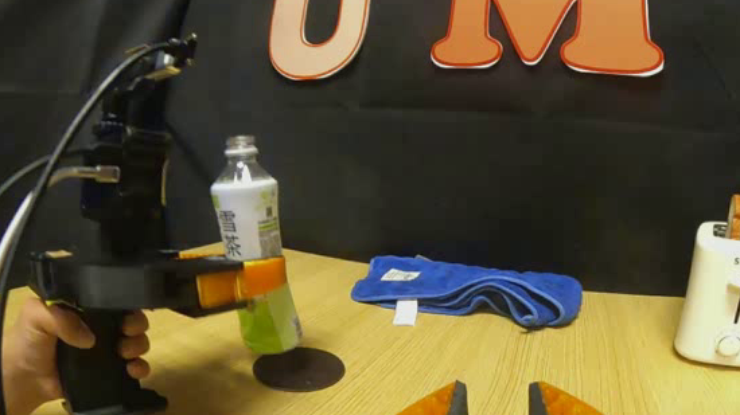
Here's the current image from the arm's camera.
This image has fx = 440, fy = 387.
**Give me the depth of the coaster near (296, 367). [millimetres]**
445 millimetres

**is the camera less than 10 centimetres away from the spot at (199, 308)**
no

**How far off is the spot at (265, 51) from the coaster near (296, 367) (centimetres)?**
76.3 centimetres

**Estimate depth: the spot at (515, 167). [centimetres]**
65.1 centimetres

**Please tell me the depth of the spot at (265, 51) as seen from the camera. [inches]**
35.7 inches

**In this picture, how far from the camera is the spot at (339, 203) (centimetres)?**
85.0 centimetres

